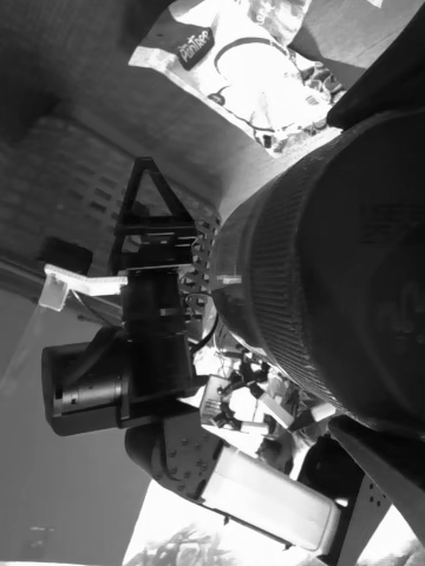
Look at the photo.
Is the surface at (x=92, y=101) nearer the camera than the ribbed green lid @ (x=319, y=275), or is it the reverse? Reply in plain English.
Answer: It's the ribbed green lid @ (x=319, y=275).
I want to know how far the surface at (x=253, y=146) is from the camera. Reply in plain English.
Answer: Close to 22.2in.
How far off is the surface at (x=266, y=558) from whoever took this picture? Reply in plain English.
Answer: The surface at (x=266, y=558) sits about 127.6in away.
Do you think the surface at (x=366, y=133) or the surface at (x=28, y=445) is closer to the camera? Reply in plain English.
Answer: The surface at (x=366, y=133), by the look of it.
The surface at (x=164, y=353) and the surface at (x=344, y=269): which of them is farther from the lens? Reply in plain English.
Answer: The surface at (x=164, y=353) is further away.
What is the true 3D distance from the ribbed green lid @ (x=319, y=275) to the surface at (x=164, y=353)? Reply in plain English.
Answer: Looks like 11.0in.
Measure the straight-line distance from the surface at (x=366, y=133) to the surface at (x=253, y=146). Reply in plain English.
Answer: Straight line: 20.5in.
